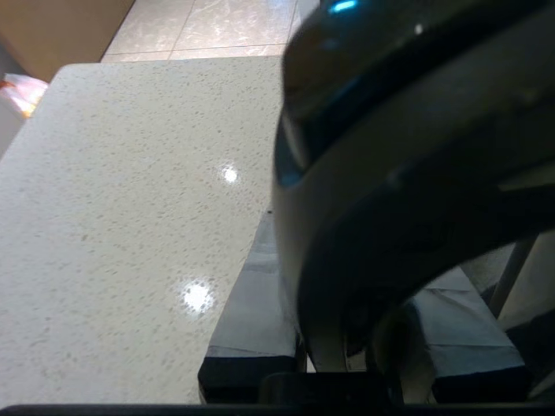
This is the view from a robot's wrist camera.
Q: Is point (483, 366) nearer than 16 centimetres to the camera or not? True or false?
A: true
Q: In this picture, how far from the camera is point (267, 44)? Give it in centimetres. Reply in plain English.
A: In this image, the depth of point (267, 44) is roughly 183.6 centimetres.
Q: Can you tell if point (100, 271) is closer to the camera than point (36, 151)? True or false?
A: true
Q: What distance separates point (34, 274) from the camera? Give it in centimetres. Reply in plain English.
A: In camera coordinates, point (34, 274) has a depth of 34.0 centimetres.
Q: So how far away from us is point (101, 45) in this picture? Give it in centimetres. Reply in plain English.
A: Measured from the camera, point (101, 45) is 203.9 centimetres away.
Q: Estimate, in the real 3D scene, the distance from point (101, 45) to point (87, 38). Give it in centimetres. Reply in plain English.
A: The straight-line distance between point (101, 45) and point (87, 38) is 10.0 centimetres.
